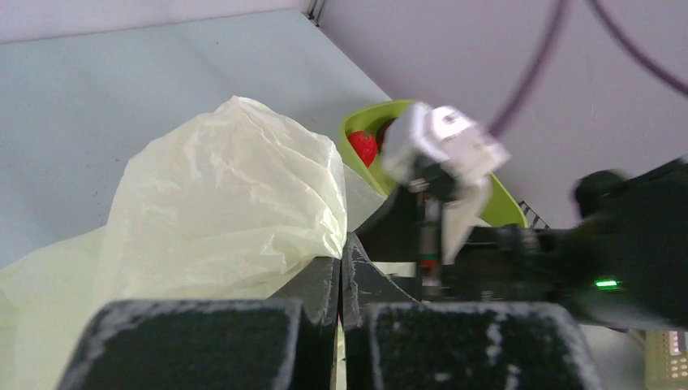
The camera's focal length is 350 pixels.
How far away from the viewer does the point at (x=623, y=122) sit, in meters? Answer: 0.641 m
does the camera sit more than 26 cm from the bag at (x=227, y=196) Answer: no
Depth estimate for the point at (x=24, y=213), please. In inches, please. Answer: 15.6 in
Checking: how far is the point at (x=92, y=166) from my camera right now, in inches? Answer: 18.0 in
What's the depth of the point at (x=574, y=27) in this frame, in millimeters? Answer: 625 mm
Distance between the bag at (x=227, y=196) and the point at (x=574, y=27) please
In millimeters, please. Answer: 731 mm
